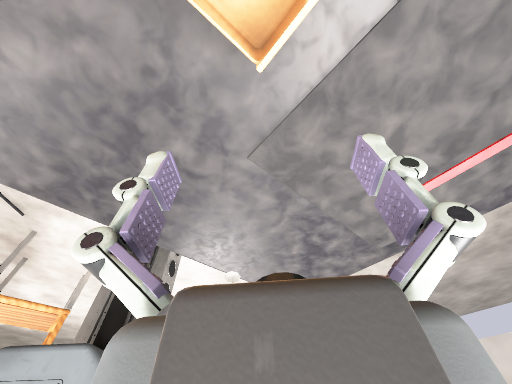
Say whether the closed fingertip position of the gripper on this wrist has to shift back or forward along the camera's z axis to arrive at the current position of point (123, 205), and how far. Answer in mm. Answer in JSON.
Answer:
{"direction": "back", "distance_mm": 37}

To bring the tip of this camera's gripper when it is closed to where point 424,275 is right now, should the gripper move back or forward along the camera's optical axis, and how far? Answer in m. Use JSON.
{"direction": "back", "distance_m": 0.068}

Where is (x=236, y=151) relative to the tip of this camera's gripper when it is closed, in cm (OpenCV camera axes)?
(-3.4, -4.1, 20.7)

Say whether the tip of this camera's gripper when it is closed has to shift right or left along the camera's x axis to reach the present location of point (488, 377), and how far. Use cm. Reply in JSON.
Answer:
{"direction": "right", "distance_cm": 3.4}

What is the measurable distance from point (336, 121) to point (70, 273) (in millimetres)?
2570

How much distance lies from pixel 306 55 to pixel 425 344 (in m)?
0.30

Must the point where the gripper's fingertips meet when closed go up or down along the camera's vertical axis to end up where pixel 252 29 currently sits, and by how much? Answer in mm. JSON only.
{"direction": "up", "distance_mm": 152}

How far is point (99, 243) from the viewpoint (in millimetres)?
83

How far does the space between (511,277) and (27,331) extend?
553.1cm

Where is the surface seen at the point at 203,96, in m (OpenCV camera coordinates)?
(-0.067, -0.122, 0.291)

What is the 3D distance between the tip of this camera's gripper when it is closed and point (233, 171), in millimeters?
236

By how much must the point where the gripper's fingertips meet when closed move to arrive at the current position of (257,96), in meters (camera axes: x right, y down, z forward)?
(-0.003, -0.102, 0.153)

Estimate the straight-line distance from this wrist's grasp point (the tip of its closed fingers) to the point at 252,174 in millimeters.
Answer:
237

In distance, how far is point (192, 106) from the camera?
300 millimetres

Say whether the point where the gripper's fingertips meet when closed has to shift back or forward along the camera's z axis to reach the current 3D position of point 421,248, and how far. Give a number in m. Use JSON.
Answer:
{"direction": "back", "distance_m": 0.066}

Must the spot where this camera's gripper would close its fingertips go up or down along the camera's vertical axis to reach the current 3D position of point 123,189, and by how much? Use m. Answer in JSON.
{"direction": "down", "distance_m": 0.019}

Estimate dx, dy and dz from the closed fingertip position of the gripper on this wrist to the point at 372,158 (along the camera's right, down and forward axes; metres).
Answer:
(0.054, 0.004, -0.024)

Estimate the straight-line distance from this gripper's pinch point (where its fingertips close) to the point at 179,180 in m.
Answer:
0.05

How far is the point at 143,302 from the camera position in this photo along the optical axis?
0.234 feet

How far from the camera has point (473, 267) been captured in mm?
2011
